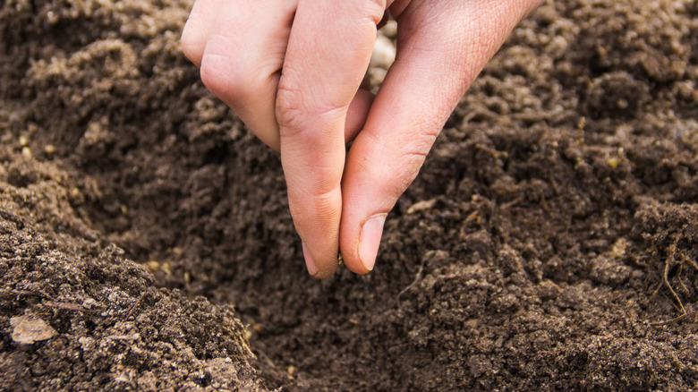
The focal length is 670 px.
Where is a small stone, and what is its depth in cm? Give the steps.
Pixel: (30, 329)
Endpoints: (10, 325), (57, 333)
Apparent size = √((57 - 10)² + (333 - 325)²) = 48 px
Physical size ≈ 1.6 cm
Distance from the camera = focal length · physical size / apparent size = 670 · 1.6 / 48 = 22.3 cm
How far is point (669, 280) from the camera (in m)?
0.254
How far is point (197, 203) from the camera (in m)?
0.309
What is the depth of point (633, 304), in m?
0.253
